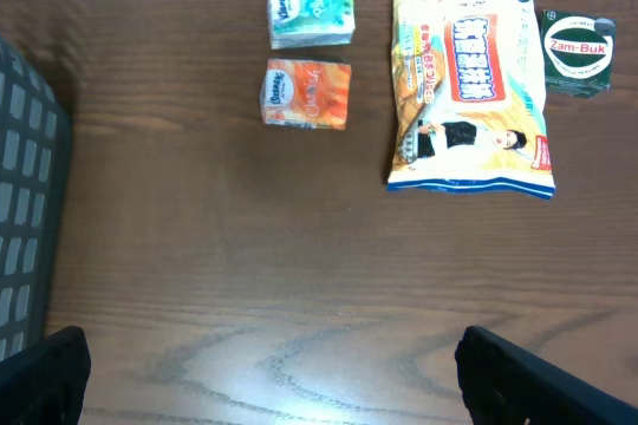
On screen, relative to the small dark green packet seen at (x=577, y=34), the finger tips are lower.
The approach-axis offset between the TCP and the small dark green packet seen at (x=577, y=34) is 28.6 cm.
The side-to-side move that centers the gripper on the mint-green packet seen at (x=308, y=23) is 3.4 cm right.
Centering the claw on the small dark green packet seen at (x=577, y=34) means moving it 26.1 cm right and 6.6 cm up.
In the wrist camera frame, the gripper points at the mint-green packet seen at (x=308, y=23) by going up.
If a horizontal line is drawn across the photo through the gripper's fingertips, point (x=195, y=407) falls below it.
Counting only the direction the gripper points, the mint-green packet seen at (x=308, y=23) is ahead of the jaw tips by 29.7 cm.
